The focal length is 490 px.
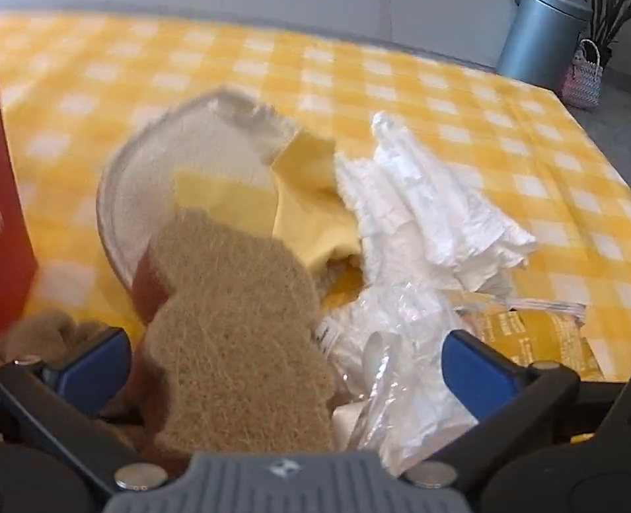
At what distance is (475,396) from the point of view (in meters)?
0.11

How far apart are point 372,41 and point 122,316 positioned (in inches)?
59.26

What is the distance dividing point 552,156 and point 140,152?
34.0 centimetres

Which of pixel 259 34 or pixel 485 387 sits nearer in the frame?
pixel 485 387

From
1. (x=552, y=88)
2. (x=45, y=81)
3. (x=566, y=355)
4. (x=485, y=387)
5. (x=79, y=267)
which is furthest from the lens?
(x=552, y=88)

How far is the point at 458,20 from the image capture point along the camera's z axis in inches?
56.74

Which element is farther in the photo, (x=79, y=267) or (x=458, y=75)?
(x=458, y=75)

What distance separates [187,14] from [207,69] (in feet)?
4.12

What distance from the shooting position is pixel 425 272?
230 millimetres

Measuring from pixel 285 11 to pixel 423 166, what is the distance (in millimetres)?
1377

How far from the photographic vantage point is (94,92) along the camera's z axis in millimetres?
328

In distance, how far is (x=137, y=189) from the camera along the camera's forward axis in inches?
8.44

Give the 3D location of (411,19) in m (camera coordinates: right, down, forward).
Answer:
(0.318, -0.757, 1.447)

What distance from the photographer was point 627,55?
1747 mm

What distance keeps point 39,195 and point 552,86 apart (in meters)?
1.56

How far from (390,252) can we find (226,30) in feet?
1.04

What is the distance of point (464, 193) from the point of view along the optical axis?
0.826ft

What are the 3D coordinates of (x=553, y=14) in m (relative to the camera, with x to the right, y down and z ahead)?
(0.724, -0.704, 1.229)

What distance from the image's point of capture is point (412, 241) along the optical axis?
0.788ft

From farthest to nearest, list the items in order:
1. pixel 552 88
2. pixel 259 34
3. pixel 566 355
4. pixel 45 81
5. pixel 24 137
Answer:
pixel 552 88, pixel 259 34, pixel 45 81, pixel 24 137, pixel 566 355

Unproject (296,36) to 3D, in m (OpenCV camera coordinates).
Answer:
(-0.017, -0.215, 0.453)

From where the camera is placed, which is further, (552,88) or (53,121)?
(552,88)

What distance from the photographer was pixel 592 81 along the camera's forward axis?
1.45 metres
